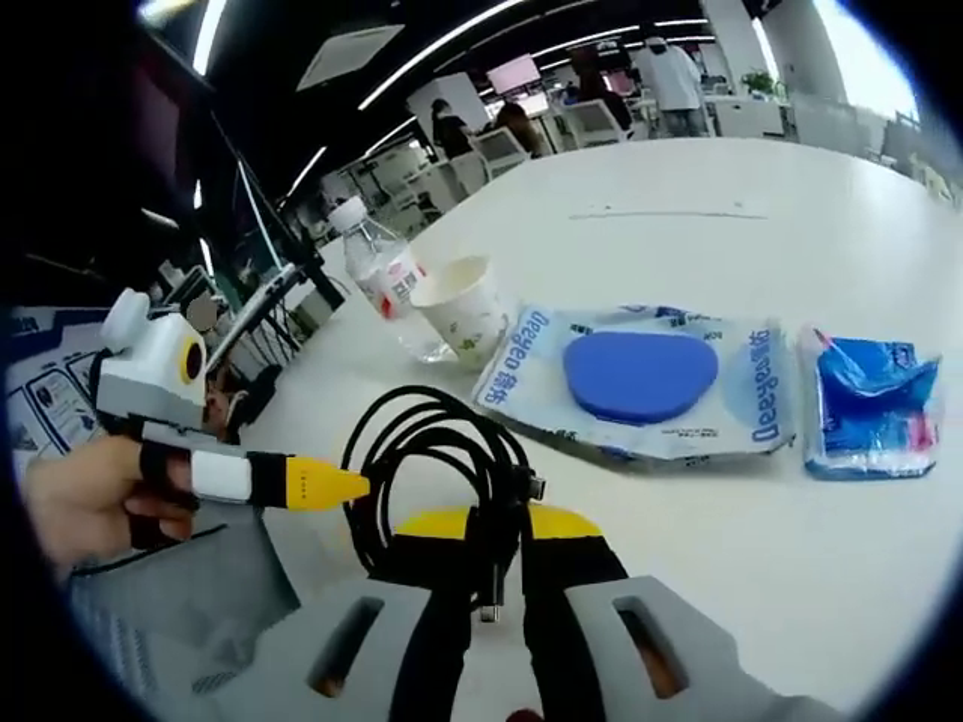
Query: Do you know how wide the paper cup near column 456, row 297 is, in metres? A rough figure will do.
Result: Around 0.06 m
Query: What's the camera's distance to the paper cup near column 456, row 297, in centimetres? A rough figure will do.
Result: Around 22 cm
